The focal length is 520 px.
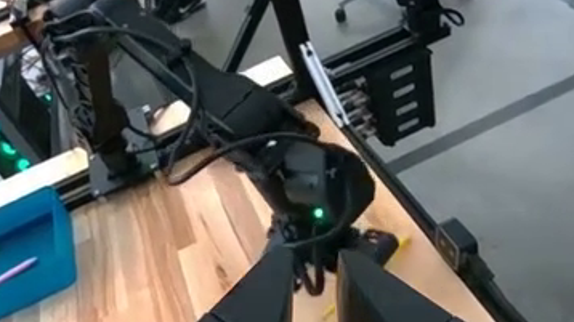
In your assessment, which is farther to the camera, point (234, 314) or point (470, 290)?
point (470, 290)

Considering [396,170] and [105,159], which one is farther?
[396,170]

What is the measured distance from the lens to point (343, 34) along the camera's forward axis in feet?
8.831

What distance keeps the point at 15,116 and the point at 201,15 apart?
1.659 metres

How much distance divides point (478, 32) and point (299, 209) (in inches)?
89.37

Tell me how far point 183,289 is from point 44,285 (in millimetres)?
228

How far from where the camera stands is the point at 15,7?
1.745 m

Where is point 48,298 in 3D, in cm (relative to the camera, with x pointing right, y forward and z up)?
(-36.4, 77.4, -21.1)

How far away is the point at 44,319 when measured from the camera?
2.441 feet

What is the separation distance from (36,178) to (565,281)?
1428 mm

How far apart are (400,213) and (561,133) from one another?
148.1 centimetres

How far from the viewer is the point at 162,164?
0.923m

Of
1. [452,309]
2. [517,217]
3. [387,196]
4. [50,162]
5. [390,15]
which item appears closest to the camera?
[452,309]

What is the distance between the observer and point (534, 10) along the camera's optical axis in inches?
99.22

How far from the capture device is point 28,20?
5.621ft

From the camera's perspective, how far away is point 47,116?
243.4 cm

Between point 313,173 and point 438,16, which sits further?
point 438,16

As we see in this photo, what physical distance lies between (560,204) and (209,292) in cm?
141.0

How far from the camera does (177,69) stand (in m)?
0.561

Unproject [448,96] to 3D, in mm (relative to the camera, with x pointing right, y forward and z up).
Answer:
(680, 2224, 268)

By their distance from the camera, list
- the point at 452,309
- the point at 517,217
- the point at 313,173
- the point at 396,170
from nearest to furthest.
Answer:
the point at 313,173
the point at 452,309
the point at 517,217
the point at 396,170

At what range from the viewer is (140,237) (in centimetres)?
81.9

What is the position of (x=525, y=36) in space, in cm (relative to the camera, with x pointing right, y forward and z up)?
(107.6, 239.2, 56.3)
